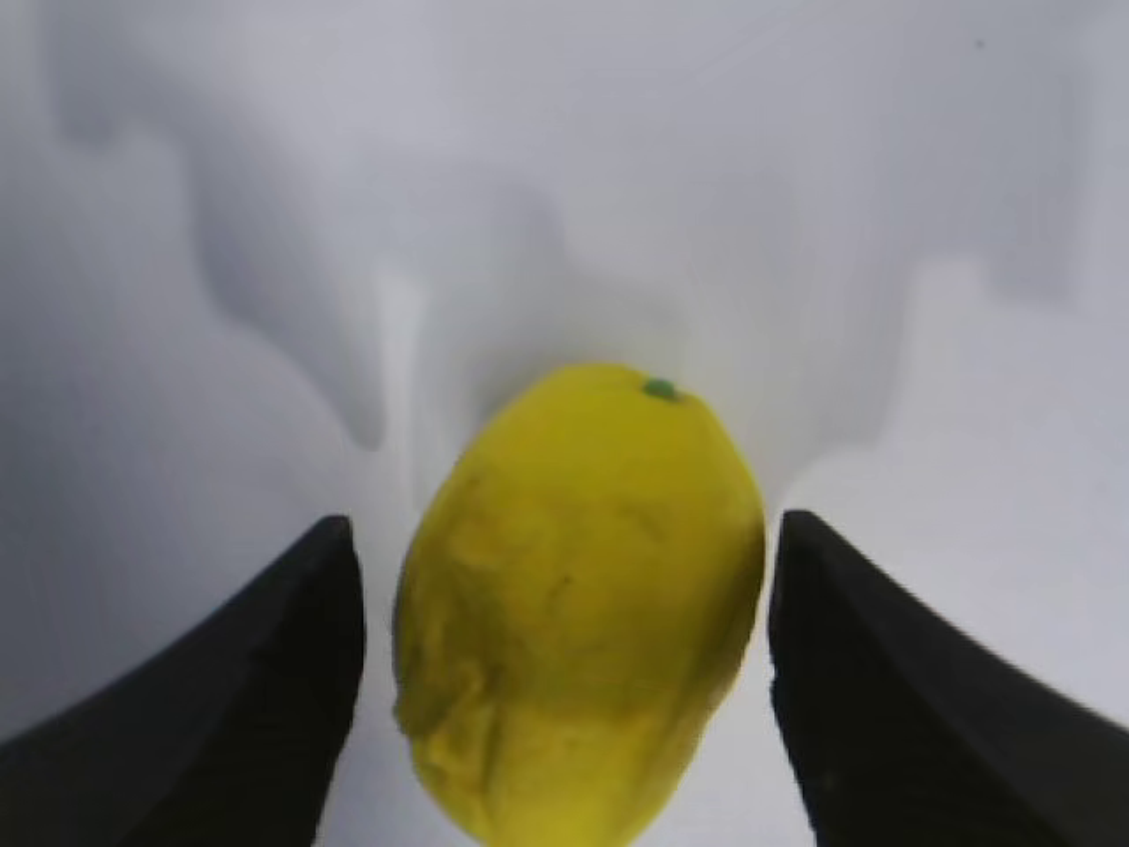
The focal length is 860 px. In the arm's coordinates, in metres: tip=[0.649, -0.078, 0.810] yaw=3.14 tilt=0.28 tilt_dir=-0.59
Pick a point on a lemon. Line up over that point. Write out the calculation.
Lemon: at (583, 600)
Where the gripper would land: (560, 572)
Error right in the picture ≈ 0.008 m
Error up in the picture ≈ 0.009 m (measured parallel to the ground, though from here the point appears below the landing spot)
Picture right, in the arm's axes = (cos(yaw), sin(yaw)) = (cos(3.14), sin(3.14)) = (-1.000, 0.002)
Picture up, in the arm's axes = (-sin(yaw), cos(yaw)) = (-0.002, -1.000)
Move = error right × picture right + error up × picture up = 0.008 × (-1.000, 0.002) + 0.009 × (-0.002, -1.000) = (-0.008, -0.009) m
New position = tip + move = (0.649, -0.078) + (-0.008, -0.009) = (0.641, -0.087) m
Distance to move = √((-0.008)² + (-0.009)²) = 0.012 m
Lined up already (within 0.02 m)? 0.012 < 0.02, so yes
